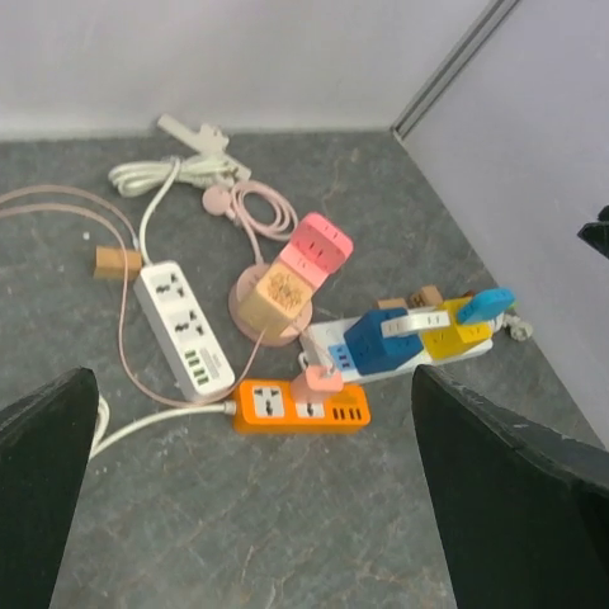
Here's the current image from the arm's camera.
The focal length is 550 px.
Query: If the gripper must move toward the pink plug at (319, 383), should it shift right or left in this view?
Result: right
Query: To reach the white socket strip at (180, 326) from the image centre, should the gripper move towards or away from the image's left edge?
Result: towards
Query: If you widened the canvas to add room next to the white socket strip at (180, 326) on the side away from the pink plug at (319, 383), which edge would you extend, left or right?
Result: left
